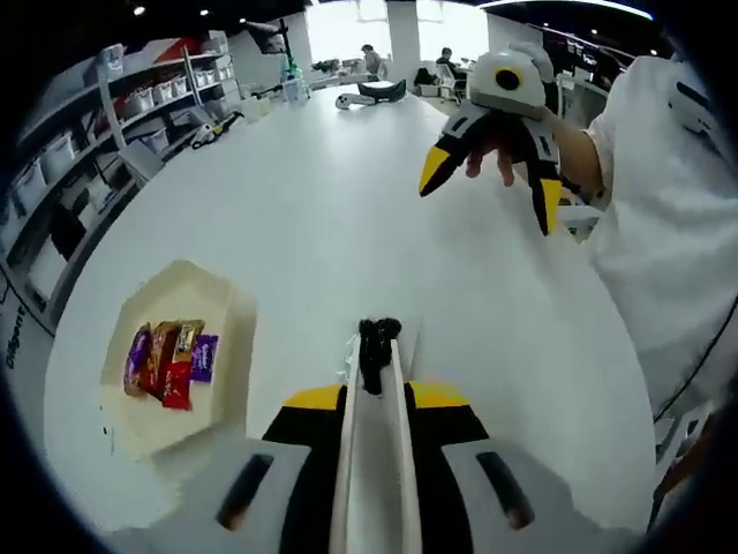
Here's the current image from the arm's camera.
[request] How far is the spot at pixel [480, 401] from where the picture was taken? Use a full sentence.
[reply] The spot at pixel [480, 401] lies at roughly 0.137 m from the camera.
[request] Which of the tray at [231, 335] and the white bench at [346, 231] is the camera farther from? Use a full sentence.
[reply] Between the tray at [231, 335] and the white bench at [346, 231], the greater distance from the camera belongs to the white bench.
[request] What is the distance between the camera and the spot at pixel [504, 212]? Use a full sentence.
[reply] The spot at pixel [504, 212] has a depth from the camera of 0.256 m.
[request] Compute the depth of the spot at pixel [476, 331] in camera coordinates. Use a full sentence.
[reply] The spot at pixel [476, 331] appears at a camera distance of 0.170 m.
[request] What's the depth of the spot at pixel [172, 207] in this frame? Tell me briefly.
[reply] The spot at pixel [172, 207] sits 0.383 m from the camera.
[request] Need depth of the spot at pixel [215, 395] from the camera. Use a full sentence.
[reply] The spot at pixel [215, 395] appears at a camera distance of 0.124 m.
[request] How far is the tray at [231, 335] away from the white bench at [346, 231]? Use a full sentence.
[reply] A string stretched from the tray at [231, 335] to the white bench at [346, 231] would measure 0.153 m.
[request] How far is the spot at pixel [451, 244] away from the spot at pixel [476, 331]? Use a full sentence.
[reply] distance from the spot at pixel [451, 244] to the spot at pixel [476, 331] is roughly 0.095 m
